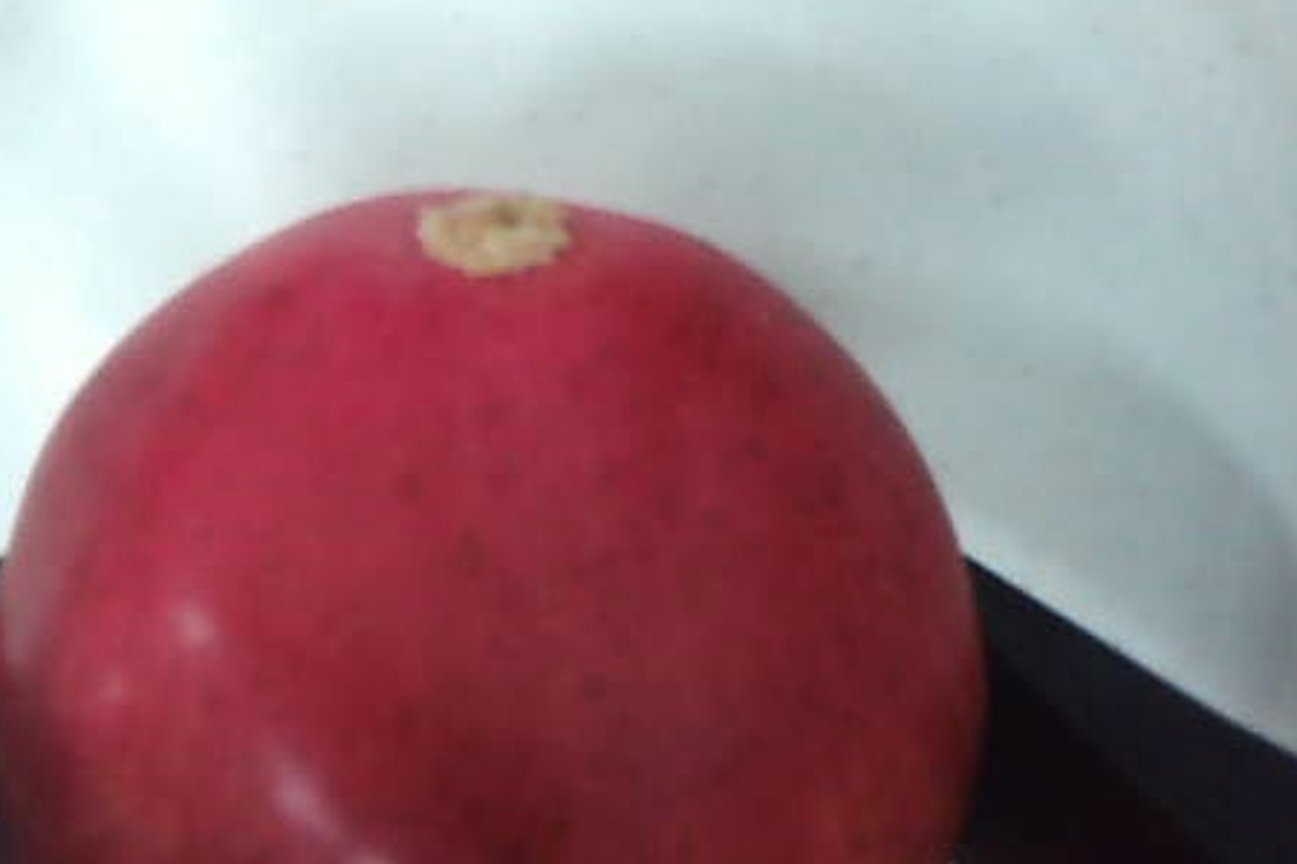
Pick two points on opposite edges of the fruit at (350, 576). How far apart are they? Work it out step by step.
Actual size ≈ 6.7 cm
Endpoints: (1, 576), (963, 576)
Apparent size = 963 − 1 = 962 px
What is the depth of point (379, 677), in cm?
7.4
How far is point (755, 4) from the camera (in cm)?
13.8
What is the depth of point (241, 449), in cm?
8.2
